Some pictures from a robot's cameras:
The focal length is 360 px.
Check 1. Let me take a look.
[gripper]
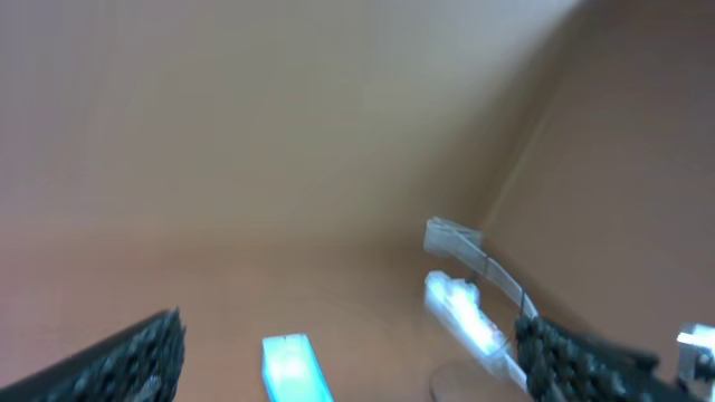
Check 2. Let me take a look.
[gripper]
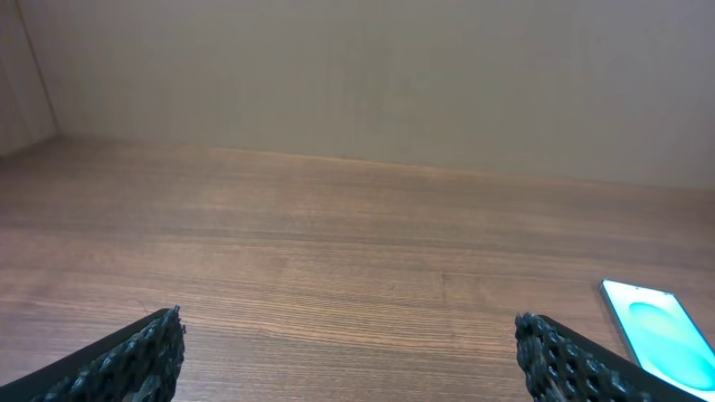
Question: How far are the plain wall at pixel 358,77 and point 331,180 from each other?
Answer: The 3D distance between the plain wall at pixel 358,77 and point 331,180 comes to 166 mm.

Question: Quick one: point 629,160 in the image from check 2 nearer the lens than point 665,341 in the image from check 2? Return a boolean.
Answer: False

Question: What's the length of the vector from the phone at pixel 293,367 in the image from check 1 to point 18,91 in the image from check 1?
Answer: The straight-line distance between the phone at pixel 293,367 in the image from check 1 and point 18,91 in the image from check 1 is 505 mm.

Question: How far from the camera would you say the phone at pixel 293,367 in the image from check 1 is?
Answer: The phone at pixel 293,367 in the image from check 1 lies at roughly 497 mm from the camera.

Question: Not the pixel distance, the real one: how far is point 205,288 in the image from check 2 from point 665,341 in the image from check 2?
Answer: Going straight from point 205,288 in the image from check 2 to point 665,341 in the image from check 2 covers 419 mm.

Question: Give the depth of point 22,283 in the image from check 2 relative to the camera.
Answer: The distance between the camera and point 22,283 in the image from check 2 comes out to 328 mm.

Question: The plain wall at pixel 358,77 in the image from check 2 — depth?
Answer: The image puts the plain wall at pixel 358,77 in the image from check 2 at a depth of 567 mm.

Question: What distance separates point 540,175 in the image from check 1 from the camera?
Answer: Seen from the camera, point 540,175 in the image from check 1 lies at a depth of 1017 mm.

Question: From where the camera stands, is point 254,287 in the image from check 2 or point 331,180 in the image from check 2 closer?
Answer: Comparing how far point 254,287 in the image from check 2 and point 331,180 in the image from check 2 are from the camera, the nearer is point 254,287 in the image from check 2.

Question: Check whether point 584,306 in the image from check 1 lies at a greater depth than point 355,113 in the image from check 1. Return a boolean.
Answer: True

